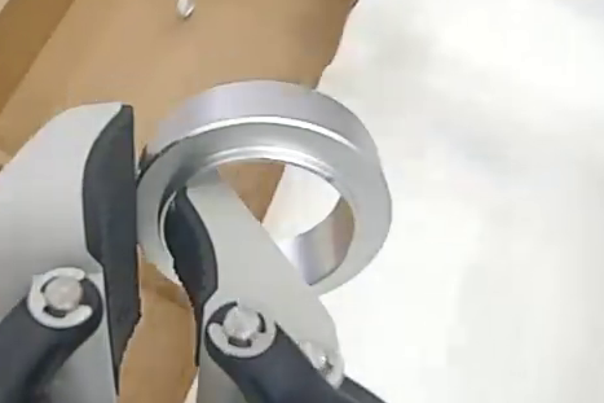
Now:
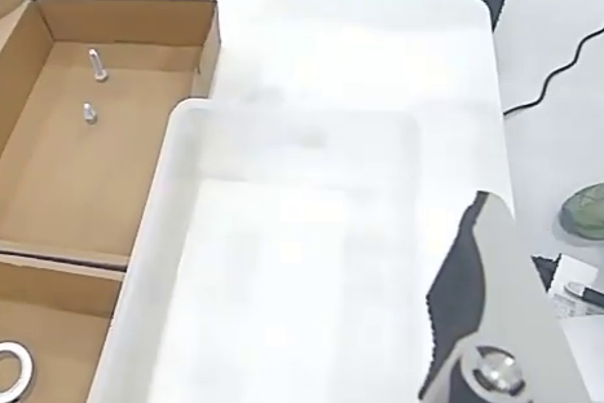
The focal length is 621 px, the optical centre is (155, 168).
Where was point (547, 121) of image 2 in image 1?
hidden
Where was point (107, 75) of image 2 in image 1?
out of view
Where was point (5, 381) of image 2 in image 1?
hidden
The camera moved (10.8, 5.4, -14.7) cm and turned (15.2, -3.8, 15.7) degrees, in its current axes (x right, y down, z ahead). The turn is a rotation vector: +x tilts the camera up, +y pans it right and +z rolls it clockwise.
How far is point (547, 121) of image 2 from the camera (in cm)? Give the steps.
Same point in image 1: hidden, so can't triangulate
Estimated depth ≈ 141.4 cm
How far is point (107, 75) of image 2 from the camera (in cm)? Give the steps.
Same point in image 1: out of view, so can't triangulate
Estimated depth ≈ 69.5 cm
